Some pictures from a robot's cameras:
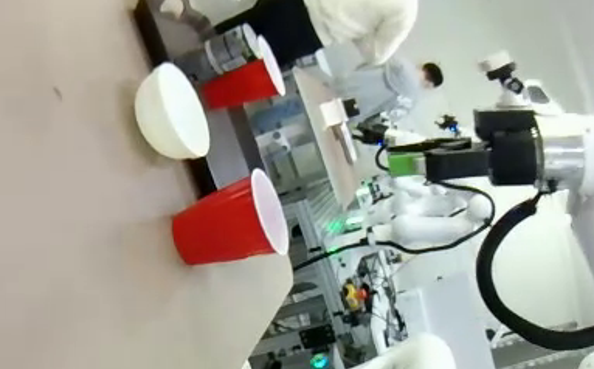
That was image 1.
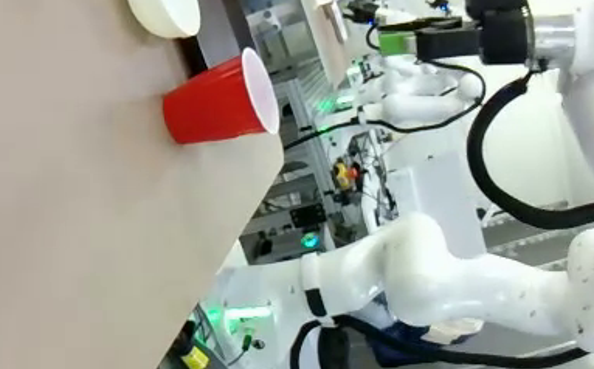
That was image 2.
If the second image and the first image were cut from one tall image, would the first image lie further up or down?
Up
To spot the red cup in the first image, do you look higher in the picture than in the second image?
No
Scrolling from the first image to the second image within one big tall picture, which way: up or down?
Down
